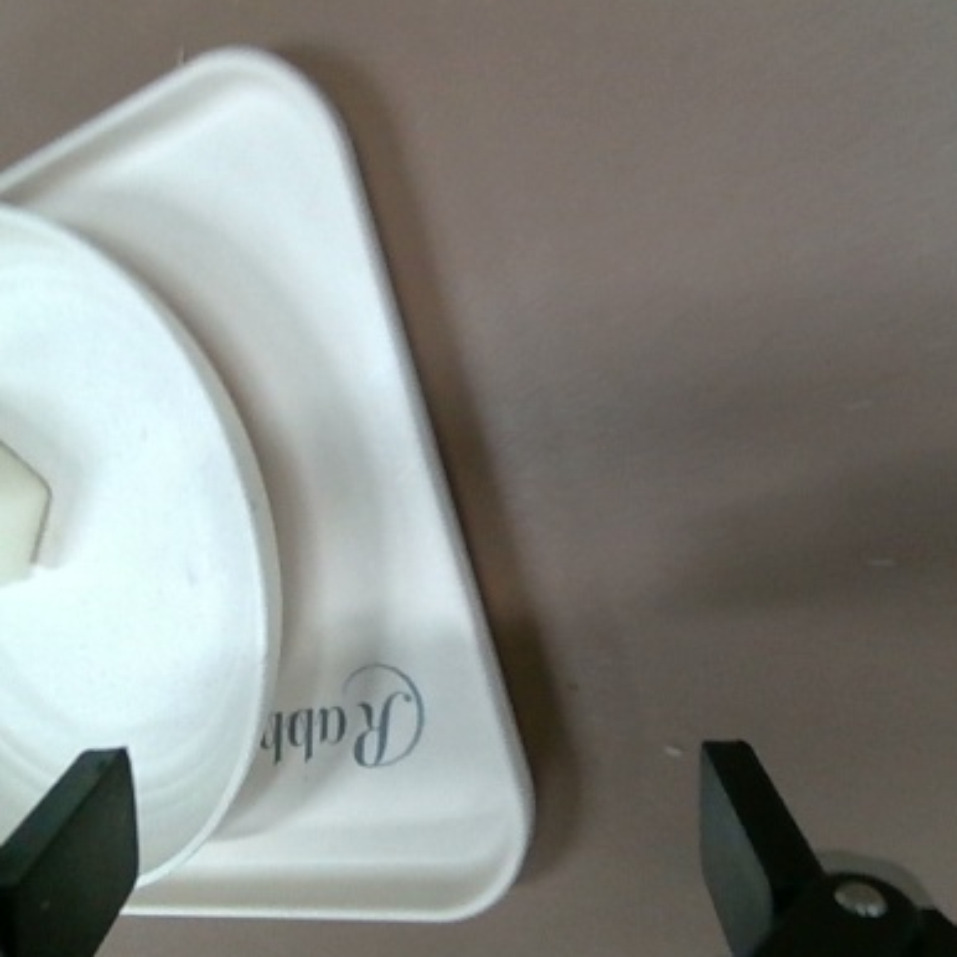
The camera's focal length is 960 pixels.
So is the plate located at (152, 459) left of the fingers, or right of them? -> Left
would 5.3 centimeters of forward travel leave the gripper short of the plate located at (152, 459)
Yes or no? -> Yes
In the hand cam, gripper up or down to aim squarely at the plate located at (152, 459)? -> Up
